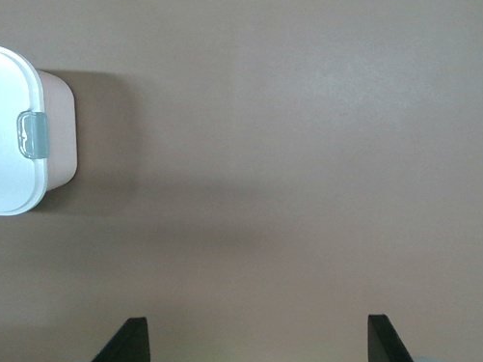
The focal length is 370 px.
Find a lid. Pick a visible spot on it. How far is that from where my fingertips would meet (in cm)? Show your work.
Where the fingertips would meet: at (259, 323), depth ≈ 16.4 cm
Lid: at (10, 123), depth ≈ 50.9 cm
Forward = object depth - fingertip depth = 50.9 - 16.4 = 34.5 cm
Right of the fingertips ≈ -36.7 cm
Down from the fingertips ≈ -14.8 cm
Distance = sqrt(forward^2 + right^2 + down^2) = sqrt(34.5^2 + (-36.7)^2 + (-14.8)^2) = 52.5 cm
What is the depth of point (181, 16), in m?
0.633
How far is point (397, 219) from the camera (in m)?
0.688
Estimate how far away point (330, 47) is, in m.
0.638
